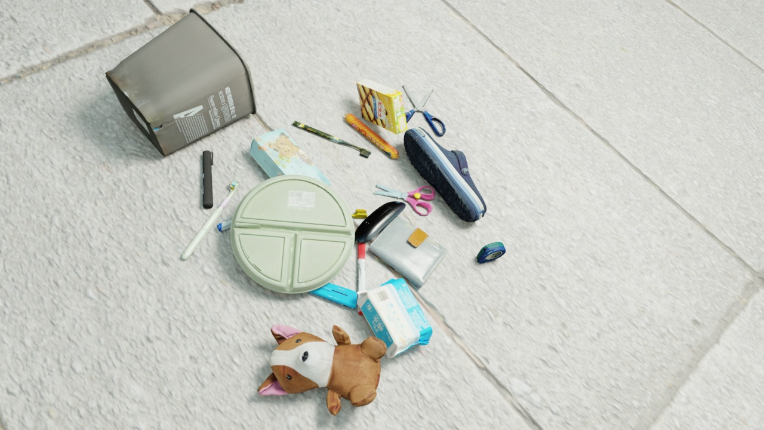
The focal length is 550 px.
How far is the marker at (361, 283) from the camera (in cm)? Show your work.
Opposite edges: (362, 243), (361, 314)
Real span across the view ≈ 13.7 cm
Span in the image = √((362 - 361)² + (314 - 243)²) = 71 px
Distance = focal length × real span / span in the image = 550 × 13.7 / 71 = 106.1 cm
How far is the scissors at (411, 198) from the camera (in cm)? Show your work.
Opposite edges: (373, 193), (435, 194)
Real span across the view ≈ 13.2 cm
Span in the image = √((435 - 373)² + (194 - 193)²) = 62 px
Distance = focal length × real span / span in the image = 550 × 13.2 / 62 = 117.1 cm
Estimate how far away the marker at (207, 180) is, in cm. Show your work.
Opposite edges: (207, 150), (207, 209)
Real span across the view ≈ 11.8 cm
Span in the image = 209 - 150 = 59 px
Distance = focal length × real span / span in the image = 550 × 11.8 / 59 = 110.0 cm
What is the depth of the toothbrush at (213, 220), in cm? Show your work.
Opposite edges: (237, 182), (182, 260)
Real span across the view ≈ 18.4 cm
Span in the image = √((237 - 182)² + (260 - 182)²) = 95 px
Distance = focal length × real span / span in the image = 550 × 18.4 / 95 = 106.5 cm
